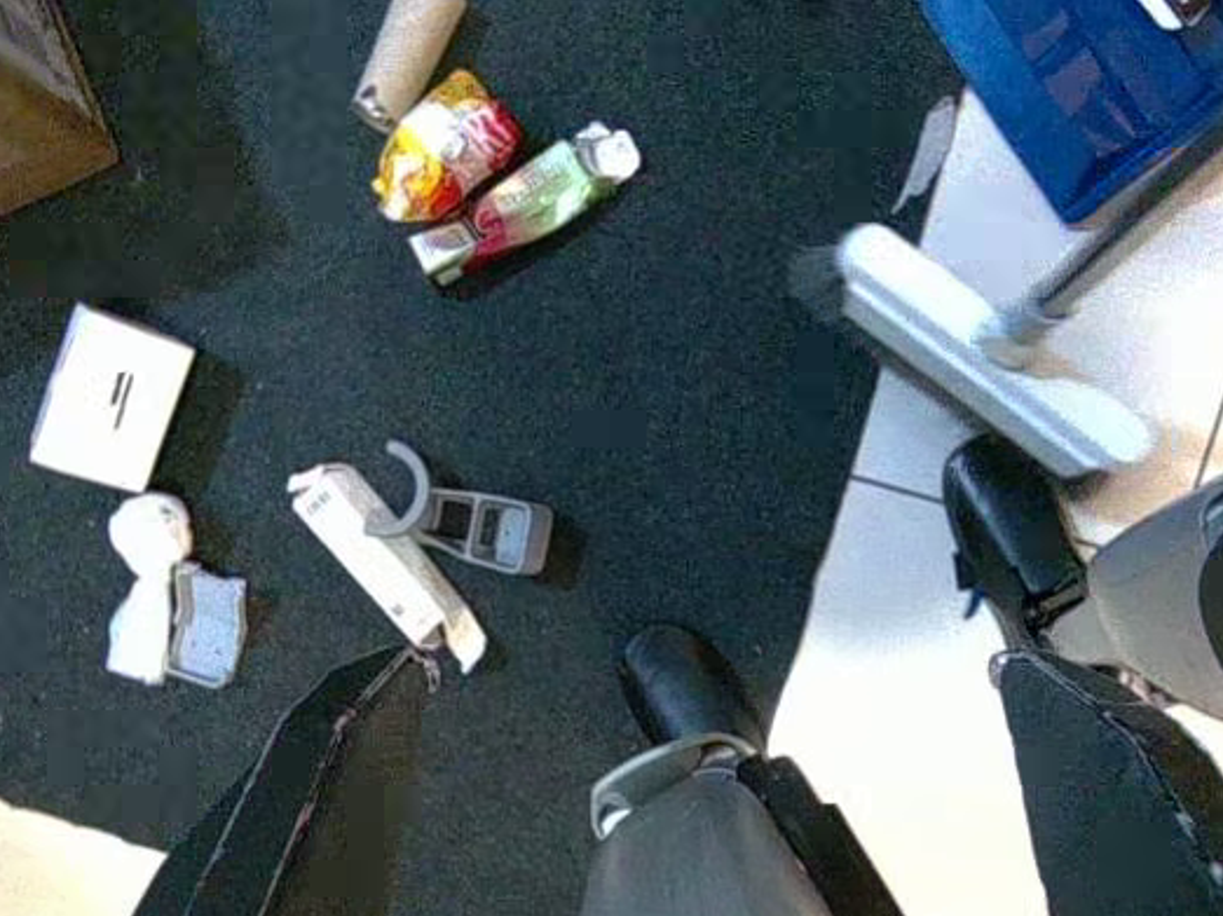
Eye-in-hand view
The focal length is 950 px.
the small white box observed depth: 60.1 centimeters
